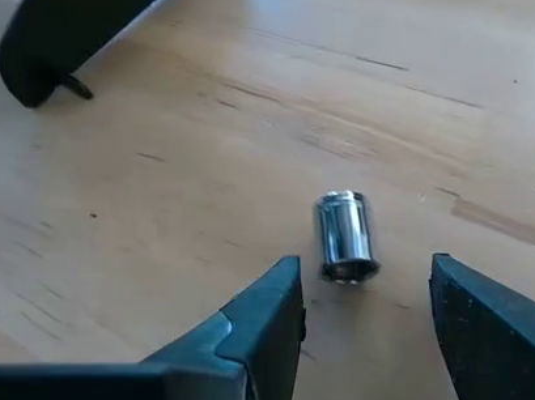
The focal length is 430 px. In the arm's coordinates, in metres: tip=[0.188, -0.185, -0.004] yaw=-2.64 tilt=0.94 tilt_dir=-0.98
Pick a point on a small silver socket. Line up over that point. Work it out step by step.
Small silver socket: at (344, 235)
Going straight down, the gripper lands at: (370, 282)
Error right in the picture ≈ -0.006 m
Error up in the picture ≈ 0.010 m
Picture right, in the arm's axes = (cos(yaw), sin(yaw)) = (cos(-2.64), sin(-2.64)) = (-0.877, -0.481)
Picture up, in the arm's axes = (-sin(yaw), cos(yaw)) = (0.481, -0.877)
Move = error right × picture right + error up × picture up = -0.006 × (-0.877, -0.481) + 0.010 × (0.481, -0.877) = (0.010, -0.006) m
Goal = tip + move = (0.188, -0.185) + (0.010, -0.006) = (0.198, -0.191) m
Length of the move = √(0.010² + (-0.006)²) = 0.012 m
Lined up before moving (within 0.02 m)? 0.012 < 0.02, so yes
